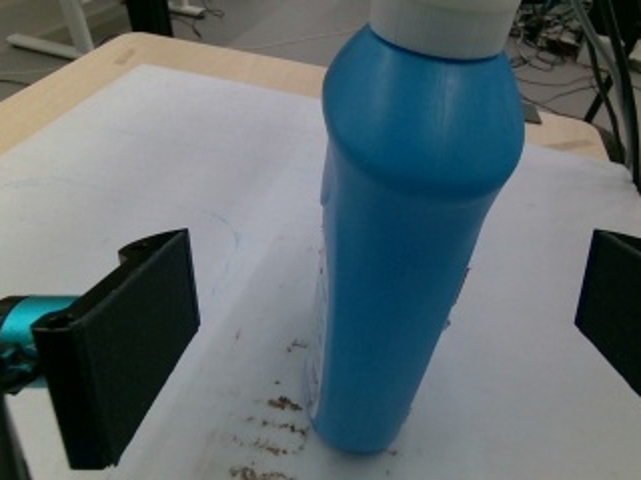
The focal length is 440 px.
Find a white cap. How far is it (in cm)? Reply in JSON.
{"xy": [449, 29], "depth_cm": 9.1}
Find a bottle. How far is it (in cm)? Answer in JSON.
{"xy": [421, 97], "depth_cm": 9.8}
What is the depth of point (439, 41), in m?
0.09
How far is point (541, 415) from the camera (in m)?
0.23
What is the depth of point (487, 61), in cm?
9.9
